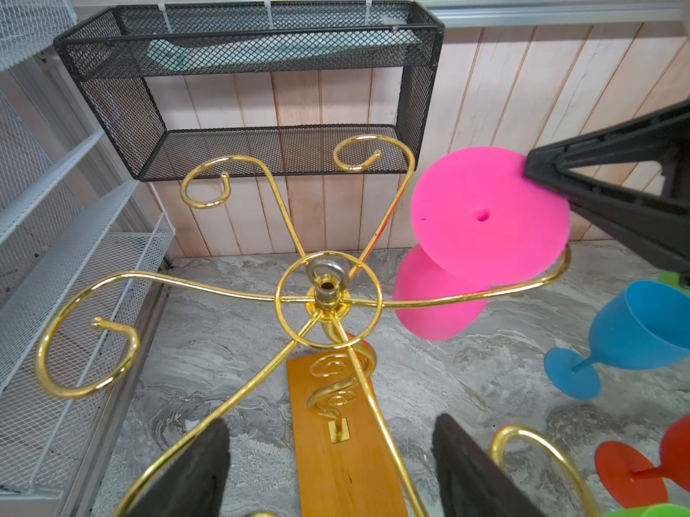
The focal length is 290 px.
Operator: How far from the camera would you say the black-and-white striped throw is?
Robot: Black-and-white striped throw not found
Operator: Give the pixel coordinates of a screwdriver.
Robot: Not in view
